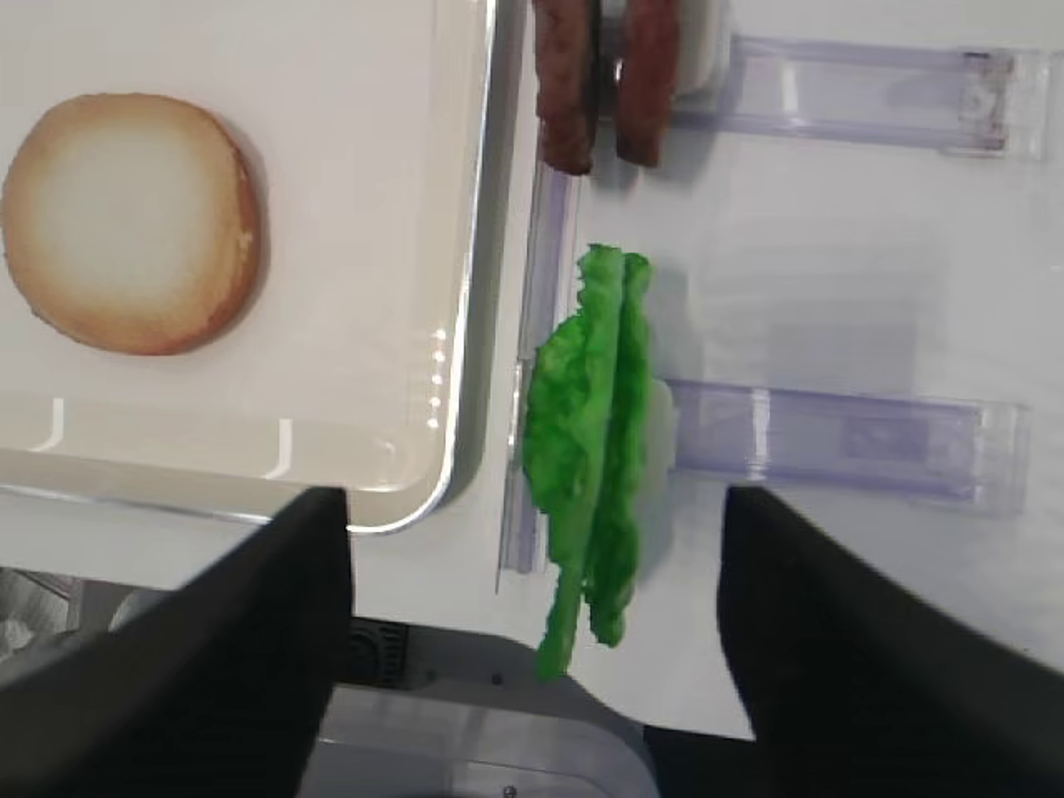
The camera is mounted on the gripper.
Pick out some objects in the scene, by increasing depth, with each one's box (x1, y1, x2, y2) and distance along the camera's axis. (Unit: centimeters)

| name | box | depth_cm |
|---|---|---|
| green toy lettuce | [522, 244, 652, 678] | 18.3 |
| brown toy sausage | [534, 0, 602, 175] | 21.2 |
| brown toy sausage | [615, 0, 682, 168] | 21.2 |
| toy burger bun | [0, 95, 259, 356] | 29.6 |
| white plastic tray | [0, 0, 495, 532] | 30.9 |

